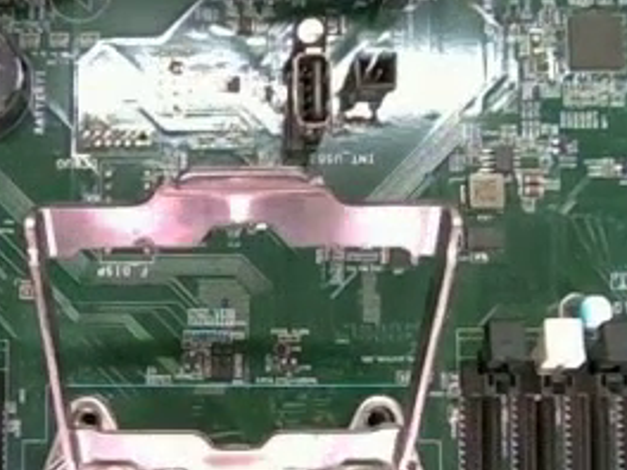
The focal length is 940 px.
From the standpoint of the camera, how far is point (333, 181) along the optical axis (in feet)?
0.611

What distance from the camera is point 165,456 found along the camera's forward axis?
169mm

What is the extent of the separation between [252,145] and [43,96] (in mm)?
42

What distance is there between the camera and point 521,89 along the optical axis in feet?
0.636

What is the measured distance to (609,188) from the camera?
0.193 meters

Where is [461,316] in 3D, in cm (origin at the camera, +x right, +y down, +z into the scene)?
(2.8, 1.6, 18.5)

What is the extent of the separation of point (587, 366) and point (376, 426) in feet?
0.131

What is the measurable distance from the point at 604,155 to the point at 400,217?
0.250ft

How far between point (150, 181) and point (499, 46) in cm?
7.4

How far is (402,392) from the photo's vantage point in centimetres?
18.2

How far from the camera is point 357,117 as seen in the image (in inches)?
7.45

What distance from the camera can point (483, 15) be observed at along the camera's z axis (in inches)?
7.69

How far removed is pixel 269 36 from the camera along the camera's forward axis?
190 mm

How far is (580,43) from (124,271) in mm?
100

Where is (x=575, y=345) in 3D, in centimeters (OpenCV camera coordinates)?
(4.5, 1.9, 16.8)

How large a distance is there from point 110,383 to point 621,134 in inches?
4.37

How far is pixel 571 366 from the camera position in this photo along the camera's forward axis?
6.71 inches

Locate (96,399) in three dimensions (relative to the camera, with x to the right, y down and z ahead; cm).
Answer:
(-4.1, 3.1, 17.4)
